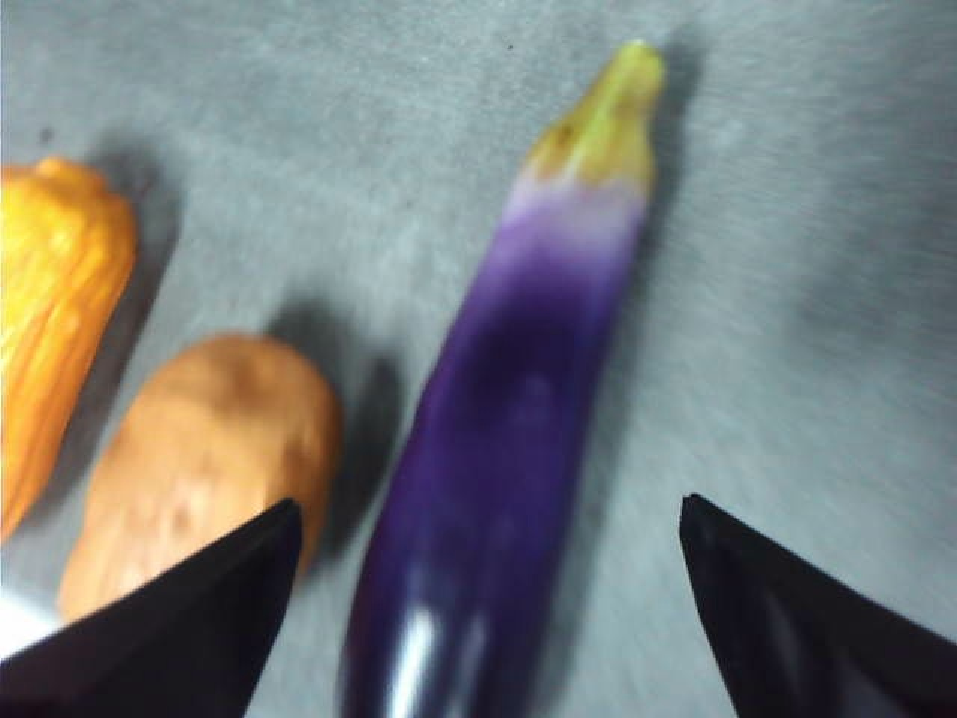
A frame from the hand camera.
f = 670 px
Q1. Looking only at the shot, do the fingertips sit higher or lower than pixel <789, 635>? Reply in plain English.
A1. In the shot, the fingertips appear higher than pixel <789, 635>.

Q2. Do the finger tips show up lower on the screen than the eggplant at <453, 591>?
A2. No.

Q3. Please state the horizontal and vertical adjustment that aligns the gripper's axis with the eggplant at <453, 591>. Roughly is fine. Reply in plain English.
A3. In gripper coordinates, pointing the fingers straight at the eggplant at <453, 591> calls for a shift of 0.01 metres to the left and 0.03 metres down.

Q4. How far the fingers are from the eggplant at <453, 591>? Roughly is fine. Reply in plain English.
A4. From the fingertips, the distance to the eggplant at <453, 591> comes to 0.03 metres.

